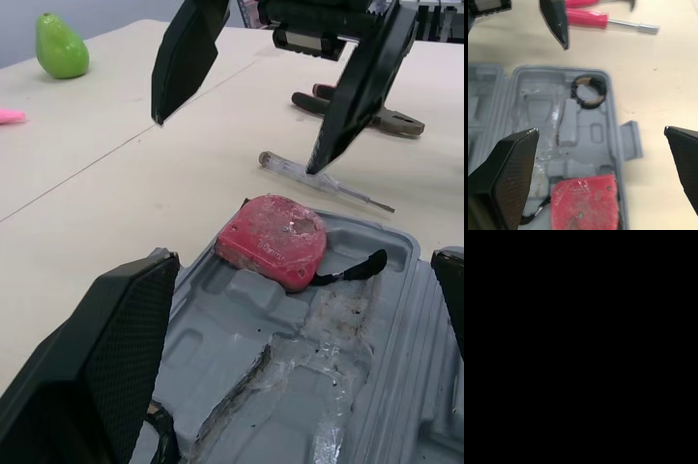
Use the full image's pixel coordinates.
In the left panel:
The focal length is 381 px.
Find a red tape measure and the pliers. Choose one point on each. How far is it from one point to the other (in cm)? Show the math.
Red tape measure: at (271, 239), depth ~ 23.3 cm
Pliers: at (406, 124), depth ~ 36.3 cm
Gap across the image ~ 17.0 cm
Depth gap = 36.3 - 23.3 = 13.0 cm
Distance = sqrt(gap across the image**2 + depth gap**2) = sqrt(17.0**2 + 13.0**2) = 21.4 cm
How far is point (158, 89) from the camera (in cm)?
16.8
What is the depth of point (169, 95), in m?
0.17
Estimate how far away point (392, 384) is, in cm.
16.5
